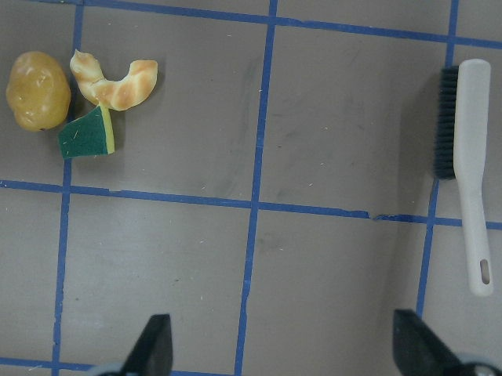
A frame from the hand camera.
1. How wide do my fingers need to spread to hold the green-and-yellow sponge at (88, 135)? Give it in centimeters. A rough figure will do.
6 cm.
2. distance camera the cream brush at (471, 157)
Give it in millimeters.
434 mm.
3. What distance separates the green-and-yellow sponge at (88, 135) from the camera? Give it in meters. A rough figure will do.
0.44 m.
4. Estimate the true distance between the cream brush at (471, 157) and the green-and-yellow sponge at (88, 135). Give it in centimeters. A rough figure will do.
46 cm.
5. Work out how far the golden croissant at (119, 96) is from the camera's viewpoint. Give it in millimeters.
439 mm.
